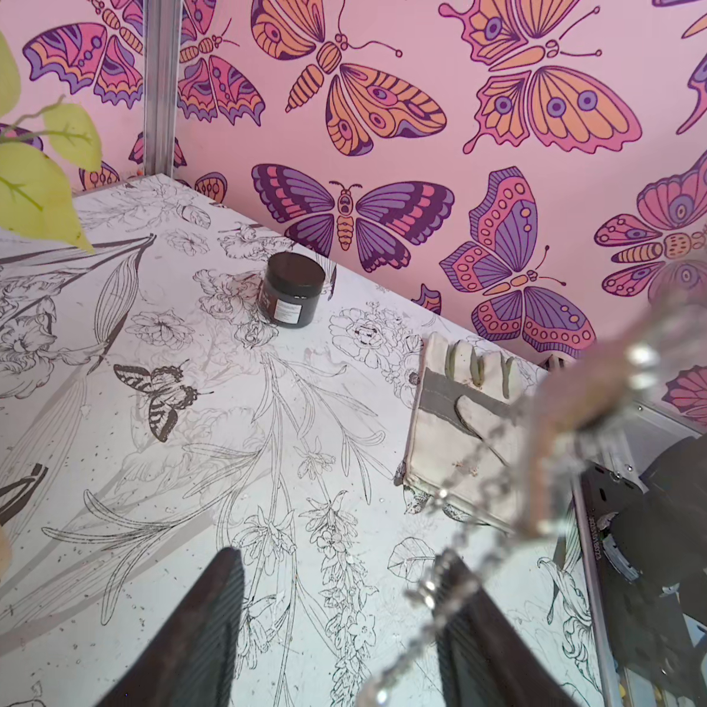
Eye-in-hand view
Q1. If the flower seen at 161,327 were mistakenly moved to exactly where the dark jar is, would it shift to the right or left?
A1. right

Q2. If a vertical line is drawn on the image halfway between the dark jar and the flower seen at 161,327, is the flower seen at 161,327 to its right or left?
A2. left

